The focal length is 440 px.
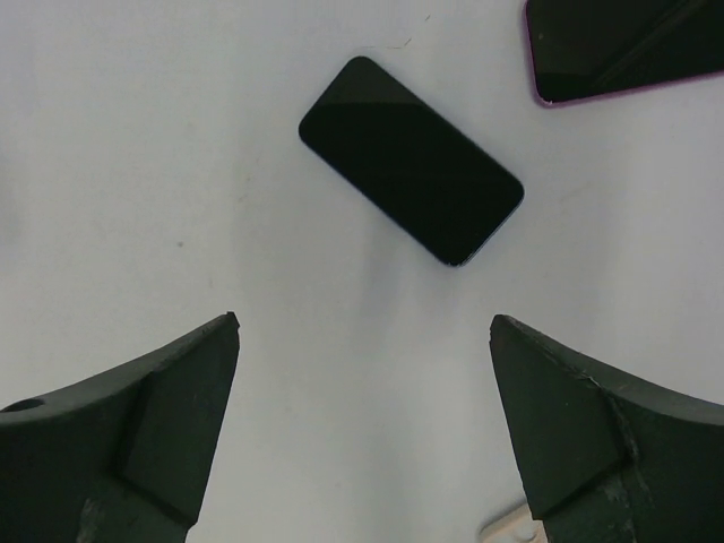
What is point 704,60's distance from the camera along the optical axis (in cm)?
26.0

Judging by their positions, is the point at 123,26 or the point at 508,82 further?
the point at 123,26

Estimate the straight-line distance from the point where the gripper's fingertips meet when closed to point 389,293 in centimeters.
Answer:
16.0

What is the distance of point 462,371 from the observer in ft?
0.989

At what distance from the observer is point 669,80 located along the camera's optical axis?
0.265m

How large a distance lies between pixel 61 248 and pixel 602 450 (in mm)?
398

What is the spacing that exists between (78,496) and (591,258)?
0.958 ft

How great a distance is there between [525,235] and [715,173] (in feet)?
0.393

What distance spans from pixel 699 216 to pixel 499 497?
22.4 cm

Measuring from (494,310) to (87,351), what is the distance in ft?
1.036

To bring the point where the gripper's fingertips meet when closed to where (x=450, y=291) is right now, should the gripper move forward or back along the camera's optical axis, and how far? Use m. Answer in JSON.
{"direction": "forward", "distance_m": 0.151}

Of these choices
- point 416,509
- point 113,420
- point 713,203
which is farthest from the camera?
point 416,509

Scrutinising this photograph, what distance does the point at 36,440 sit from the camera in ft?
0.196

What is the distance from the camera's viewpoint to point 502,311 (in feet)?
0.967

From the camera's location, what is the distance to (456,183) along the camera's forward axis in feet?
0.950

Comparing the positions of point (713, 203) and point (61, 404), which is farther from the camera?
point (713, 203)

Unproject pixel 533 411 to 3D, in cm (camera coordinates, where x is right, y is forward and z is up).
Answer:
(4.4, 11.0, -3.6)

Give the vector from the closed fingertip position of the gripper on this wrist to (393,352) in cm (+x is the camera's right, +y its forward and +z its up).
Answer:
(2.4, 16.0, -4.1)

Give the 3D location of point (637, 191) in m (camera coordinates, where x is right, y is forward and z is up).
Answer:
(0.177, 0.277, 0.049)

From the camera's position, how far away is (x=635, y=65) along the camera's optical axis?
26.7 cm

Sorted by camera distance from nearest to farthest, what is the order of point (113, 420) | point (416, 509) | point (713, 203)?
point (113, 420)
point (713, 203)
point (416, 509)

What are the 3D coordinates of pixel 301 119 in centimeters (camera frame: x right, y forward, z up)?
(-4.1, 30.9, 10.5)

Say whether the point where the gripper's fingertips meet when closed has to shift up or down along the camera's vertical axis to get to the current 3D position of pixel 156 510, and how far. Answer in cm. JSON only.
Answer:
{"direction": "down", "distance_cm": 3.4}

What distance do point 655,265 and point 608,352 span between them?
0.063 metres

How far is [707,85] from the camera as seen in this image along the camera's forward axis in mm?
267

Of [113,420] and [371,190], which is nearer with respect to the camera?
[113,420]

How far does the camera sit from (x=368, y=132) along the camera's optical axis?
30.0 cm
